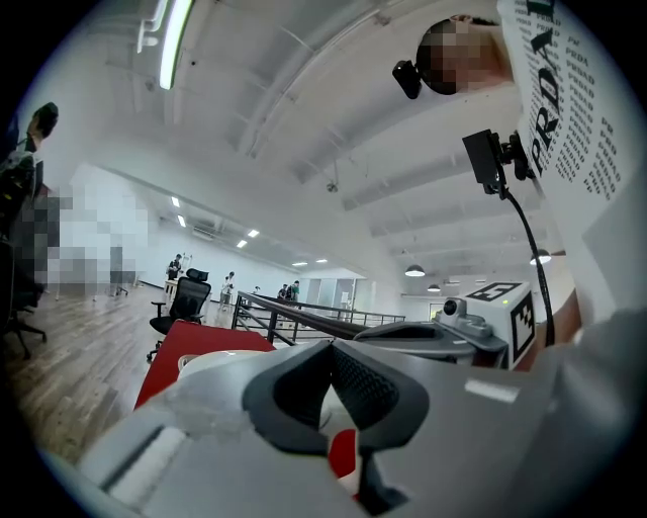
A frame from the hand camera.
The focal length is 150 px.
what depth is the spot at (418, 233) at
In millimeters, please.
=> 4023 millimeters
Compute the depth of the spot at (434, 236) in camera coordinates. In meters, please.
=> 3.925 meters
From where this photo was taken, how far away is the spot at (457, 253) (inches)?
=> 162.2 inches
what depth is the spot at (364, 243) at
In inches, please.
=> 174.2 inches
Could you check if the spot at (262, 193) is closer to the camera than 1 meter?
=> no
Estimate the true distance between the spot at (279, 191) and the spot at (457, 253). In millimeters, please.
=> 5520 millimeters
